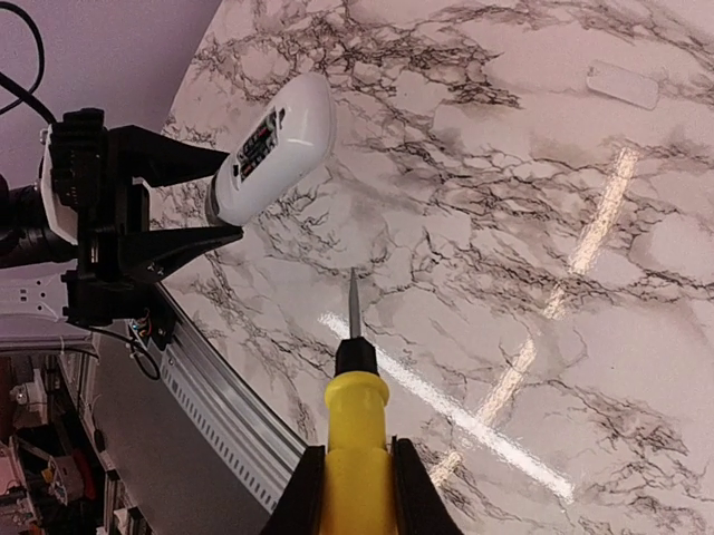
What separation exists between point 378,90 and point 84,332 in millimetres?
782

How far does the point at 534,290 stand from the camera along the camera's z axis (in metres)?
0.267

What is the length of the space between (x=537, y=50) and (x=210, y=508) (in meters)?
0.689

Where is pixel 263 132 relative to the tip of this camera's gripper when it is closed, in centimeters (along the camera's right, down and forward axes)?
(-4.2, -11.4, 7.8)

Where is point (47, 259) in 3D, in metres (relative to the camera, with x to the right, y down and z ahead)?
(-0.201, -0.004, 0.203)

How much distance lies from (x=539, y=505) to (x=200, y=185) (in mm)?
544

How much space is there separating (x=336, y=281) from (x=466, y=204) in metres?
0.143

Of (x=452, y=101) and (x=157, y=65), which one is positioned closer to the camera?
(x=452, y=101)

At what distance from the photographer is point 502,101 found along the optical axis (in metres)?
0.286

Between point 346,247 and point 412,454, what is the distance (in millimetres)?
289

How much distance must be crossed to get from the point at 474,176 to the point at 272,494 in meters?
0.412

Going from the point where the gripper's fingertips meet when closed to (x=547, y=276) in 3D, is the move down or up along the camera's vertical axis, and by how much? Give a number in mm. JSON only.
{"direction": "up", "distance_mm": 42}

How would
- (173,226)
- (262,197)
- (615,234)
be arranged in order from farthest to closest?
(173,226)
(615,234)
(262,197)

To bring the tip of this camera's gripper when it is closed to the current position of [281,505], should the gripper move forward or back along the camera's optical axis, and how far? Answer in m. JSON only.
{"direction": "back", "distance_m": 0.030}

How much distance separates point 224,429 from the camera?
45.1 centimetres

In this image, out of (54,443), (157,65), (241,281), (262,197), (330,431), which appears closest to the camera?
(330,431)

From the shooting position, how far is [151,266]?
0.209 m

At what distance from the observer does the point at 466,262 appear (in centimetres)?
29.9

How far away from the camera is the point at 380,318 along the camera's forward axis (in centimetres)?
33.9

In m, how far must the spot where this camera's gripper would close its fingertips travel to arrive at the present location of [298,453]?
0.333

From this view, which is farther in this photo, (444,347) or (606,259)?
(444,347)

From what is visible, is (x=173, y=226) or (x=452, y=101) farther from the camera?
(x=173, y=226)

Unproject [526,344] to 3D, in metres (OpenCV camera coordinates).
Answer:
(0.136, 0.062, 0.269)

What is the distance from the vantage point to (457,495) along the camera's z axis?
0.936 ft

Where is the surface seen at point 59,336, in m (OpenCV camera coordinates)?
(-0.626, 0.156, 0.664)

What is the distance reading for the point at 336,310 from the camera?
0.366 metres

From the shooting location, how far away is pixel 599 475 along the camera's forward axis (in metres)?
0.223
